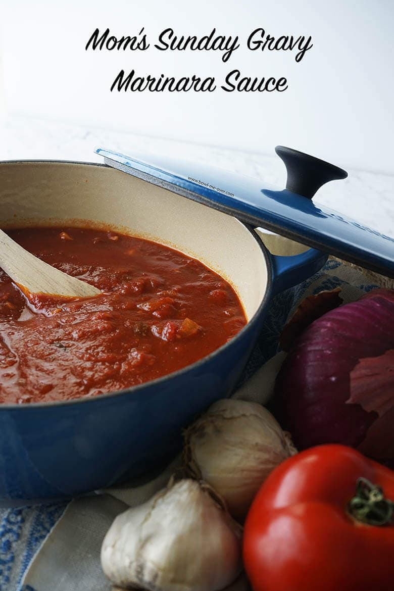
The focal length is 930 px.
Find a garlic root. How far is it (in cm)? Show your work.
Location: (236, 450)
Endpoints: (231, 514), (245, 402)
Span in pixels = √((245 − 231)² + (514 − 402)²) = 113 px
Real span ≈ 5.6 cm
Depth = focal length × real span ÷ span in pixels = 930 × 5.6 ÷ 113 = 46.1 cm
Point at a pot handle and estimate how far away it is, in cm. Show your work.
Location: (295, 268)
Endpoints: (273, 278), (327, 254)
Span in pixels = √((327 − 273)² + (278 − 254)²) = 59 px
Real span ≈ 3.4 cm
Depth = focal length × real span ÷ span in pixels = 930 × 3.4 ÷ 59 = 53.6 cm
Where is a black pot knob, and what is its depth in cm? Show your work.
Location: (307, 171)
Endpoints: (275, 151), (345, 178)
Span in pixels = √((345 − 275)² + (178 − 151)²) = 75 px
Real span ≈ 4.6 cm
Depth = focal length × real span ÷ span in pixels = 930 × 4.6 ÷ 75 = 57.0 cm
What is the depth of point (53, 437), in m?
0.434
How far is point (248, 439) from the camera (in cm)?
46.5
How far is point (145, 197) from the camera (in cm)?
68.2
